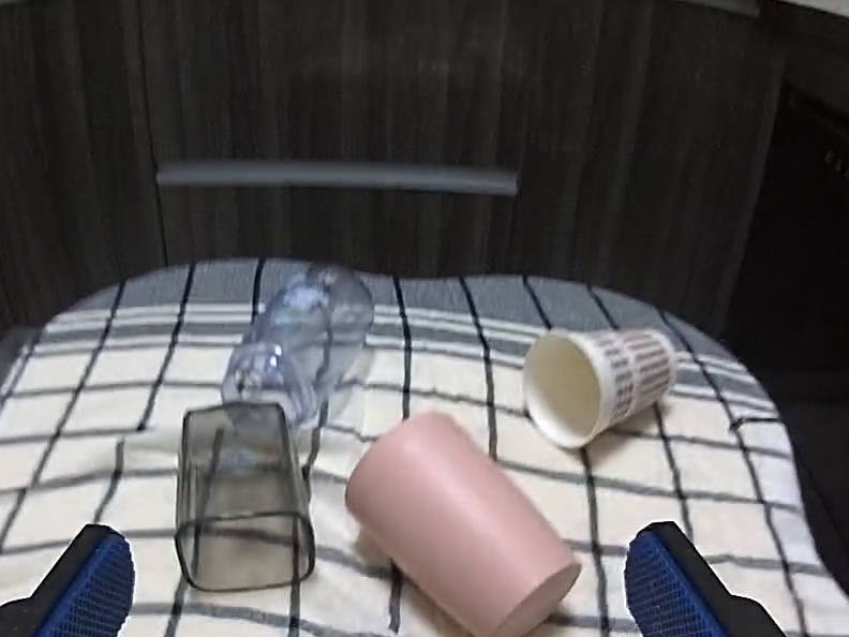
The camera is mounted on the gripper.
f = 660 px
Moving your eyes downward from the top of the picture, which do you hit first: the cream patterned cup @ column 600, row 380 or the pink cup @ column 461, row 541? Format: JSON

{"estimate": "the cream patterned cup"}

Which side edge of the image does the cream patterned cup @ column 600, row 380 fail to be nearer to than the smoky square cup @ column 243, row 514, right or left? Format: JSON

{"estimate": "left"}

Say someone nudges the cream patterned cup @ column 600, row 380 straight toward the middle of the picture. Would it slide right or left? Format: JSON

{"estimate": "left"}

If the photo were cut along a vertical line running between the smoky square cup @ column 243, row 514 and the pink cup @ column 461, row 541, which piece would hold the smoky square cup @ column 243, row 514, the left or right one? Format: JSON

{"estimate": "left"}

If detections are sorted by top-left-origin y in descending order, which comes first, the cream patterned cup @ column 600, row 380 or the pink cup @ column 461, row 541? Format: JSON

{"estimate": "the pink cup"}

